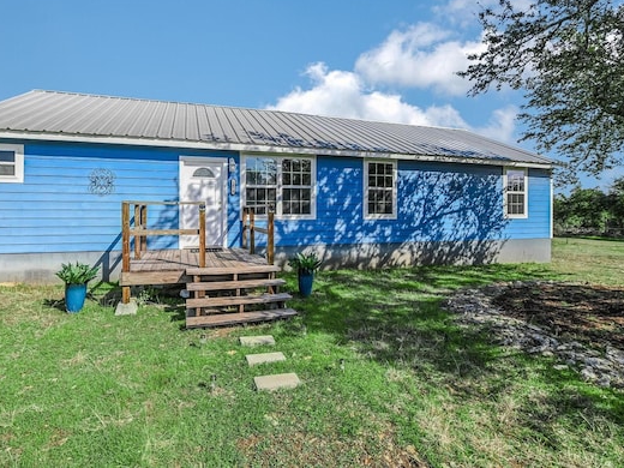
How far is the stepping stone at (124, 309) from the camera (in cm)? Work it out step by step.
Opposite edges: (115, 309), (138, 307)
Physical span ≈ 37.0 cm
Span in the image = √((138 − 115)² + (309 − 307)²) = 23 px
Focal length ≈ 340 px
Distance = focal length × physical span ÷ span in the image = 340 × 37.0 ÷ 23 = 547.0 cm
